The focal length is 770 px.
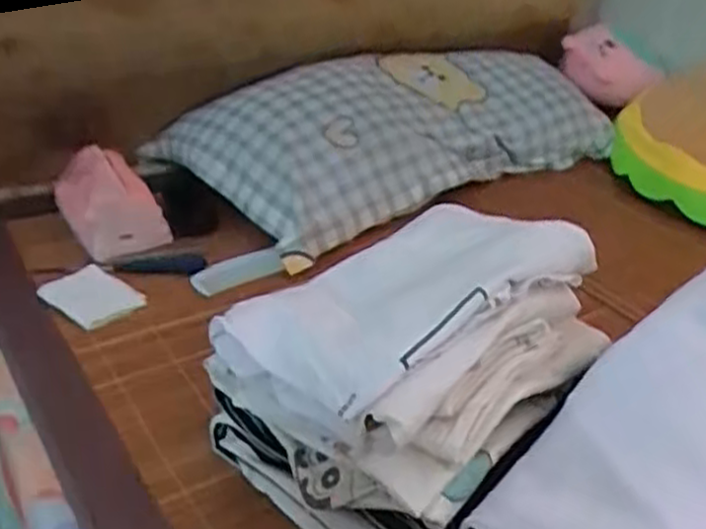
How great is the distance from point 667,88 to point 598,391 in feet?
2.439

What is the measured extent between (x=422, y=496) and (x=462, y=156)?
64.7 cm

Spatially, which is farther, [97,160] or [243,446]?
[97,160]

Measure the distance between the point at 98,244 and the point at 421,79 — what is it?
1.770 feet

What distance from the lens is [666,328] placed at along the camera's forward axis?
550 mm

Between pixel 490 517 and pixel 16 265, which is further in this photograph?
pixel 16 265

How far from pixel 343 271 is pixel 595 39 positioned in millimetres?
958

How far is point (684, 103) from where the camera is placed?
1090 mm

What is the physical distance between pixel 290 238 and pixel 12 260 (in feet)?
0.940

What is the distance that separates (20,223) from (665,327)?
0.676m

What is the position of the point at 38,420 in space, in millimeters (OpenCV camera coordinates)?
(-266, 133, 669)

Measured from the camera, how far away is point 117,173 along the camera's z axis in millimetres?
821

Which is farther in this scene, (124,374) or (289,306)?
(124,374)

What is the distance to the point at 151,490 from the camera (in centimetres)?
60.8

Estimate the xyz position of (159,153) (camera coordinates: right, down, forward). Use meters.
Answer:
(-0.238, -0.137, 0.967)

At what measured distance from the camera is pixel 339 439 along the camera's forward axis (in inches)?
20.67

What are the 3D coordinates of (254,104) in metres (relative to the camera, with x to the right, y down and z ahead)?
(-0.122, -0.199, 0.966)

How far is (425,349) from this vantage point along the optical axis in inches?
20.13

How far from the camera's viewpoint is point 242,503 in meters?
0.605

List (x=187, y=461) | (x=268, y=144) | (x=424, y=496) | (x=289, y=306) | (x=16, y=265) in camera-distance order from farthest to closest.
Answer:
(x=268, y=144)
(x=16, y=265)
(x=187, y=461)
(x=289, y=306)
(x=424, y=496)

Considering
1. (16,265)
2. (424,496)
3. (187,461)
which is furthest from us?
(16,265)

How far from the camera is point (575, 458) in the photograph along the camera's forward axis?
19.93 inches

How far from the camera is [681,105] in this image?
109.0cm
